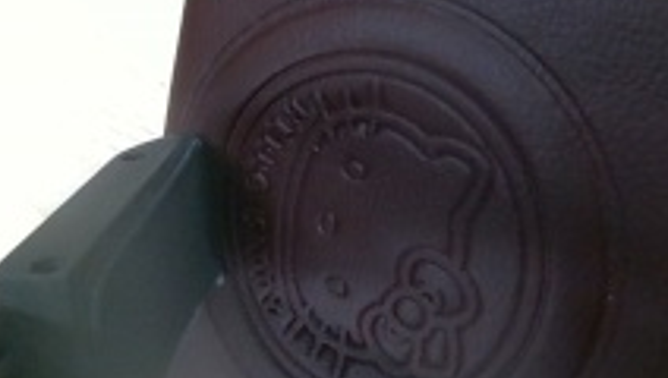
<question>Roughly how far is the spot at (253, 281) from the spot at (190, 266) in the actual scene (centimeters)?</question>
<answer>0.9cm</answer>
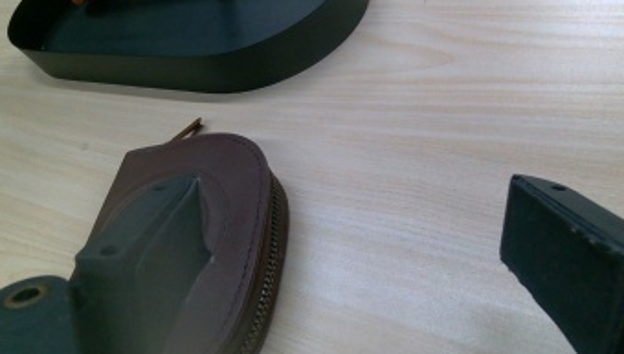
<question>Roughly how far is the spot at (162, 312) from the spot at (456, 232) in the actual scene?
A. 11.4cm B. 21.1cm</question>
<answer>A. 11.4cm</answer>
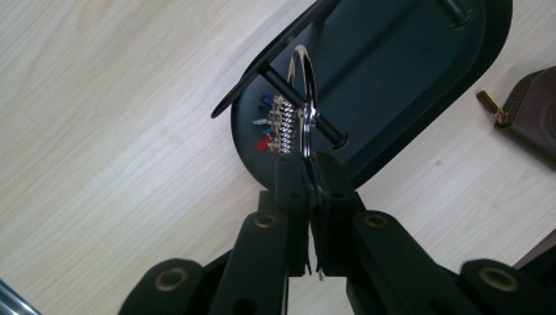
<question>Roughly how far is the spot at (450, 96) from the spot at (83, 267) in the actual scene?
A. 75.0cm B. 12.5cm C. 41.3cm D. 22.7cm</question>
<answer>C. 41.3cm</answer>
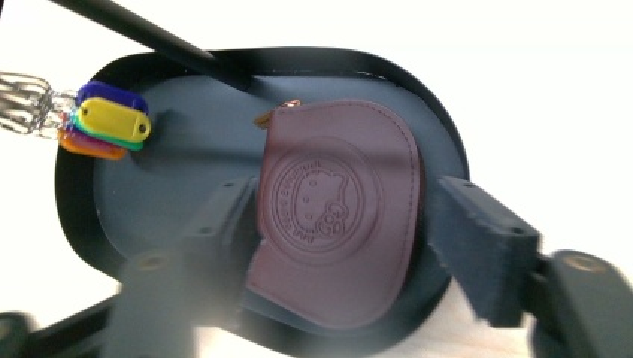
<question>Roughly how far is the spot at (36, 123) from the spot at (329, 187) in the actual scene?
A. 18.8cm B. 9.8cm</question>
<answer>A. 18.8cm</answer>
